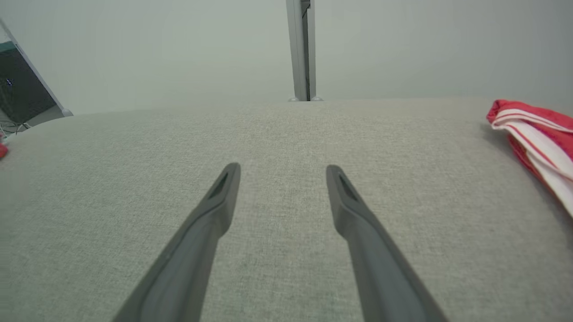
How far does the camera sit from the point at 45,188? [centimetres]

Around 24.4 cm.

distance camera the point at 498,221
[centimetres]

Around 15.3 cm.

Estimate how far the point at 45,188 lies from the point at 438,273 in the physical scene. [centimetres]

About 39.6 cm.

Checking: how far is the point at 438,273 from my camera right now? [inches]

Roughly 5.2 in from the viewpoint.

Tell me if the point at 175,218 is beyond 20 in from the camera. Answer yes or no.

No.

